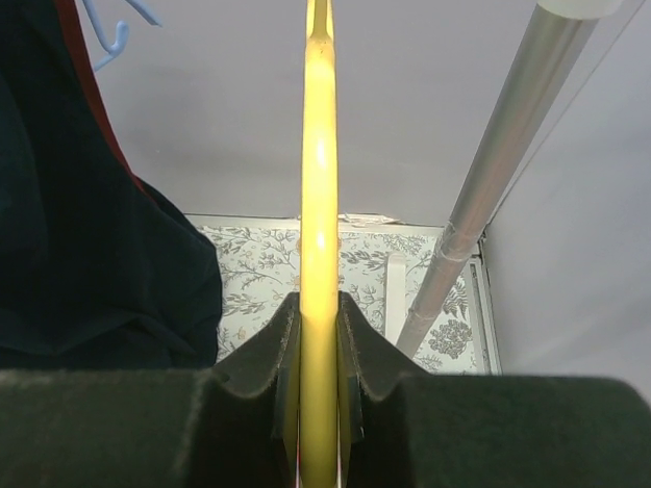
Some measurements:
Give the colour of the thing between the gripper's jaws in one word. Yellow
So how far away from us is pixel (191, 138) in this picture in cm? 57.6
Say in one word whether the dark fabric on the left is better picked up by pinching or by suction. Pinching
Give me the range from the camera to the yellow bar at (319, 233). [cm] 12.3
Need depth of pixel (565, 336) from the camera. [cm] 46.7
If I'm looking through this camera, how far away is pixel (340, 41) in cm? 45.3
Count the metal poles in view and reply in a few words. One metal pole
